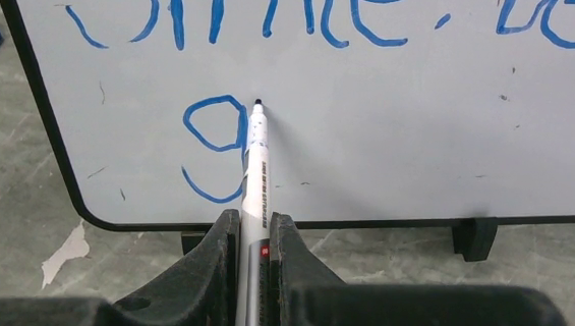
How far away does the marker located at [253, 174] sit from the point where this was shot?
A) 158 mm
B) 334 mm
A
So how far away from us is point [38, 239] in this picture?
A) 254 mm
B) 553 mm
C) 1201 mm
A
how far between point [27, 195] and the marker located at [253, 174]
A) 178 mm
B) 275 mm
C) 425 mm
A
